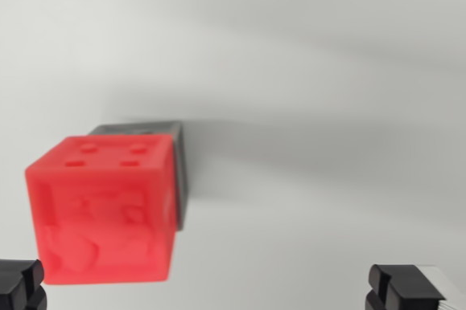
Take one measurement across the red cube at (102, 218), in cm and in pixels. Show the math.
Actual size ≈ 7.5 cm
Edge pixels: (99, 134), (105, 282)
Apparent size = √((105 - 99)² + (282 - 134)²) = 148 px
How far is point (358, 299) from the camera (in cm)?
30.1
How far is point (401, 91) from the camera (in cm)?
25.8
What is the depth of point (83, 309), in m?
0.306
